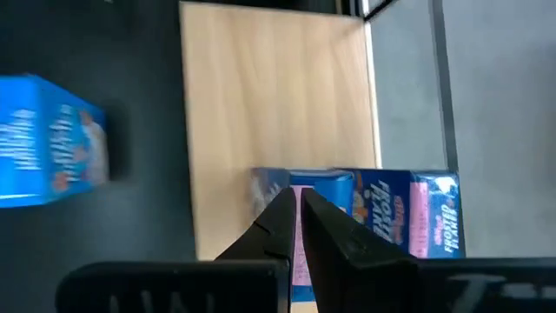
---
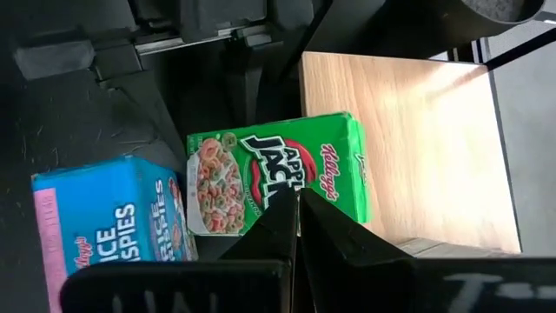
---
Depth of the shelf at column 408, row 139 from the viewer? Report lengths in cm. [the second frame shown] The camera is 24.9 centimetres from the shelf at column 408, row 139.
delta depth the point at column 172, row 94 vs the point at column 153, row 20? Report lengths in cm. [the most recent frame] Depth difference is 9.4 centimetres.
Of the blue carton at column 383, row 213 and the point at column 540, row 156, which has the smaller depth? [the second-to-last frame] The blue carton at column 383, row 213, it seems.
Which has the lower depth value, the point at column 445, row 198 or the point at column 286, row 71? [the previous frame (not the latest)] The point at column 445, row 198 is closest.
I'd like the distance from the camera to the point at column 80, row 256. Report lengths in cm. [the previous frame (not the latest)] About 26.7 centimetres from the camera.
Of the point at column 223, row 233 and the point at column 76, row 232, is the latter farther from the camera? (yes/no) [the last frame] No
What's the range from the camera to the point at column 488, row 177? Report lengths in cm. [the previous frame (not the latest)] Looks like 159.5 centimetres.
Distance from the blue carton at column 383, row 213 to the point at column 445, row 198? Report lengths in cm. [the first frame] About 4.2 centimetres.
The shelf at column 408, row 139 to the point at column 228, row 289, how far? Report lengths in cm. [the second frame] ~24.8 centimetres
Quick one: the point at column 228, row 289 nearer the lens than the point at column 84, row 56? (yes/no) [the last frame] Yes
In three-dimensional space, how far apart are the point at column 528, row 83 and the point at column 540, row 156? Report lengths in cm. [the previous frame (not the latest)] They're about 45.3 centimetres apart.
